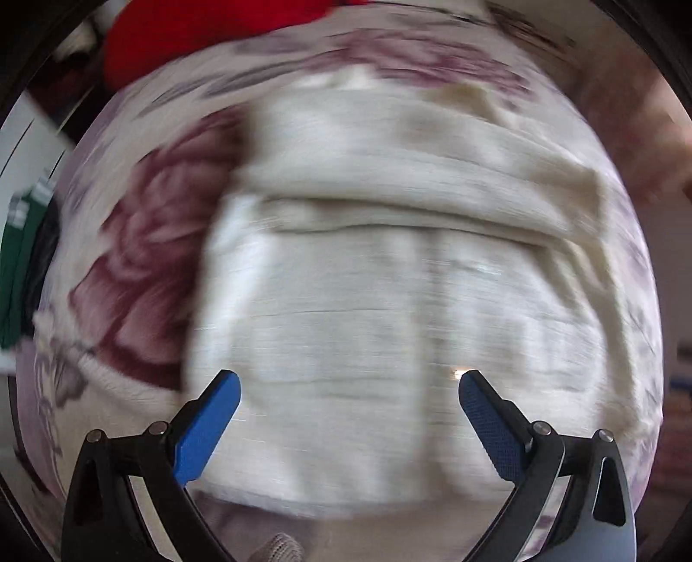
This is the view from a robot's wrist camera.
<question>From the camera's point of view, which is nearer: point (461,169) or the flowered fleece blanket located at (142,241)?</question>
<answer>point (461,169)</answer>
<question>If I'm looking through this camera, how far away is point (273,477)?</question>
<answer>15.1cm</answer>
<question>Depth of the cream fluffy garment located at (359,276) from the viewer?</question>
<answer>21.6cm</answer>
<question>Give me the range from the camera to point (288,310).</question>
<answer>20.2cm</answer>
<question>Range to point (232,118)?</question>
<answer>30.2cm</answer>
